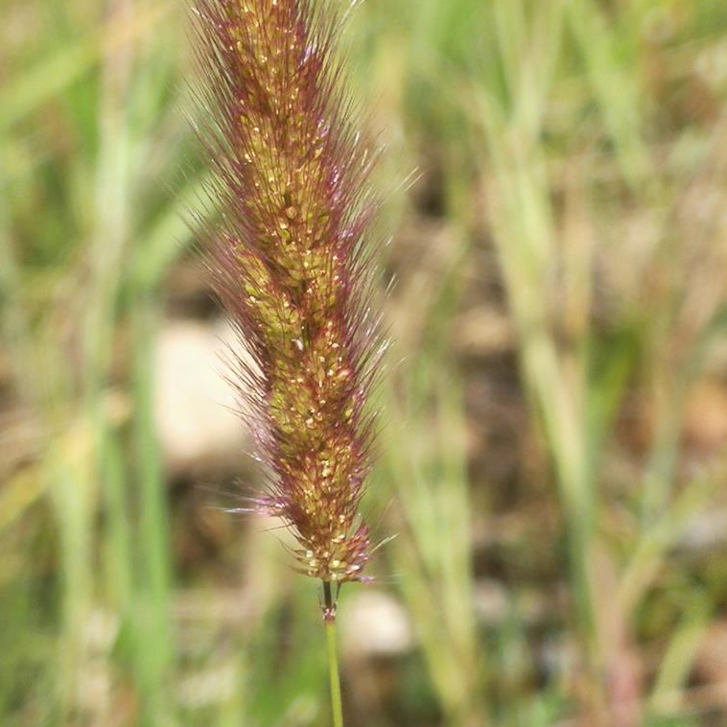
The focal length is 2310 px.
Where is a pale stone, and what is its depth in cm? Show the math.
Pixel: (197, 397)
Edge pixels: (192, 323), (200, 468)
Apparent span = √((200 - 192)² + (468 - 323)²) = 145 px
Physical span ≈ 2.0 cm
Depth = focal length × physical span / apparent span = 2310 × 2.0 / 145 = 31.9 cm
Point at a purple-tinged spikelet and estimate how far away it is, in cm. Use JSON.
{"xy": [284, 162], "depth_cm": 17.6}
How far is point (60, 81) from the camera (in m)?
0.298
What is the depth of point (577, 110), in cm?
33.8
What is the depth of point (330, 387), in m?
0.179
